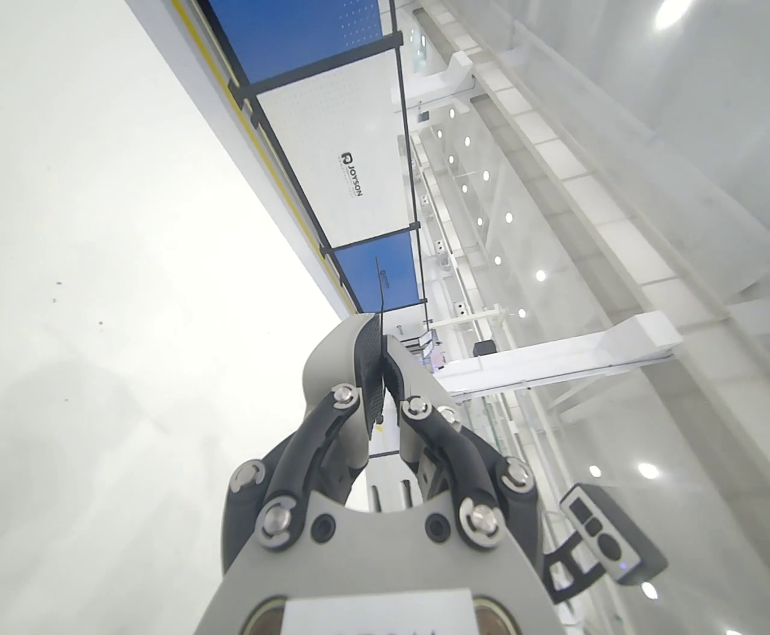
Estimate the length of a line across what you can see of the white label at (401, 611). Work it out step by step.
Actual size ~ 3.5 cm
Endpoints: (284, 611), (473, 611)
Apparent size = 473 - 284 = 189 px
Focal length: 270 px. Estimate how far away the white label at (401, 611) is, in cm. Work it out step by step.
Distance = focal length * actual size / apparent size = 270 * 3.5 / 189 = 5.0 cm
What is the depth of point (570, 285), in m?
4.023
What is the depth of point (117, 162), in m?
0.199
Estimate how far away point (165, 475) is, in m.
0.190
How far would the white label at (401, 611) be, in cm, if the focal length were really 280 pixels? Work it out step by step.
Distance = focal length * actual size / apparent size = 280 * 3.5 / 189 = 5.2 cm
